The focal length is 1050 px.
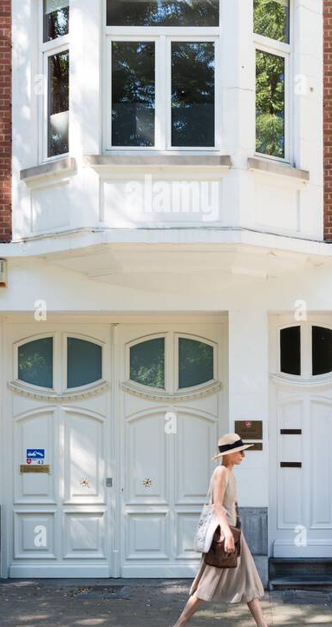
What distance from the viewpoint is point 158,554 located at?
36.7 feet

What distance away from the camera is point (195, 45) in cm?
1024

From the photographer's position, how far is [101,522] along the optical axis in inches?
440

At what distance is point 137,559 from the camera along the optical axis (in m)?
11.2

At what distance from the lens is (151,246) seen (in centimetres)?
980

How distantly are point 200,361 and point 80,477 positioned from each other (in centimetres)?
176

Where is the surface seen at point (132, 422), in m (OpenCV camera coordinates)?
(-0.36, 1.15, 11.18)

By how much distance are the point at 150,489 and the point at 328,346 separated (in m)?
2.41

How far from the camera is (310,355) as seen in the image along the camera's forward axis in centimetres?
1114

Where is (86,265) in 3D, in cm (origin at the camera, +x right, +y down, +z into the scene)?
(-79, -48, 1030)

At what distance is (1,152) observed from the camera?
10.9m

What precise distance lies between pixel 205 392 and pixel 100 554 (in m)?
2.02

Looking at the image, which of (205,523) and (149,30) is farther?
(149,30)

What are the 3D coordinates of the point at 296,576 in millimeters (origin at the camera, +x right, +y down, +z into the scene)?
(1332, 2675, 10915)

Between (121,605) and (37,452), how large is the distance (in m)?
1.95

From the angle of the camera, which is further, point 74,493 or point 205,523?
point 74,493

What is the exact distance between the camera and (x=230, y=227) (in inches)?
386

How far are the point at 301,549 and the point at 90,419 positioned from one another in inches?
101

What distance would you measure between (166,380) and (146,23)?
3.74m

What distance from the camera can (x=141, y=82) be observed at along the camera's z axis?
10255 mm

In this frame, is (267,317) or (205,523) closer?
(205,523)
